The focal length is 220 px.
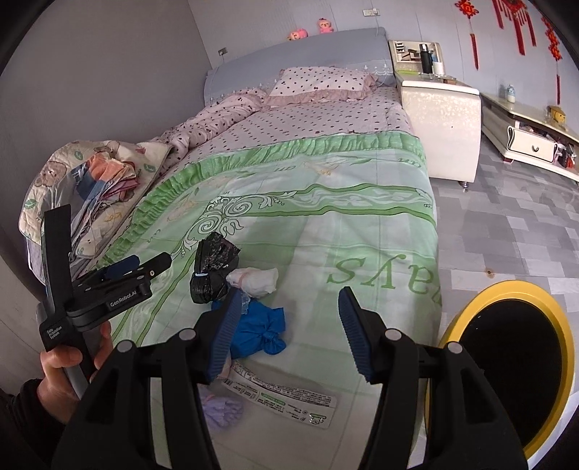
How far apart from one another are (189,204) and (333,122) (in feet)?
2.331

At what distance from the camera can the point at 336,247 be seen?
0.360 metres

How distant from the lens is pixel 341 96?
1256 millimetres

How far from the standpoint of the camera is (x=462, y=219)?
876 mm

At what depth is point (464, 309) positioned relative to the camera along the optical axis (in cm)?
19.2

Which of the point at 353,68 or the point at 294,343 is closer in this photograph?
the point at 294,343

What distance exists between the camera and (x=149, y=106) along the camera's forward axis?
1.543 metres

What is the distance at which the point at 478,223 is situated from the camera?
82.2cm

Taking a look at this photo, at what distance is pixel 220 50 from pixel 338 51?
149.1 cm

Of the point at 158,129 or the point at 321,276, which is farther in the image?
the point at 158,129

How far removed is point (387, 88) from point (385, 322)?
5.720ft

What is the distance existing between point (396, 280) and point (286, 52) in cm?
218.9

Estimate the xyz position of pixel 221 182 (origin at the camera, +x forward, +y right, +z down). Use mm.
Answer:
(721, -235, -179)

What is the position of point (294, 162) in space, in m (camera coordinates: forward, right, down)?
(0.666, 0.011, -0.224)

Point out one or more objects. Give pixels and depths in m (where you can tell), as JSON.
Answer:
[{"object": "printed wrapper", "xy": [282, 398], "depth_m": 0.206}, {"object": "yellow-rimmed bin", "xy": [507, 362]}, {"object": "pale purple wad", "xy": [221, 410], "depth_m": 0.180}]

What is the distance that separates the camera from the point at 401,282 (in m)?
0.277

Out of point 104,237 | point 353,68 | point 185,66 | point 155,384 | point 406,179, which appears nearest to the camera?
point 155,384

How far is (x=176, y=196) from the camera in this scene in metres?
0.747
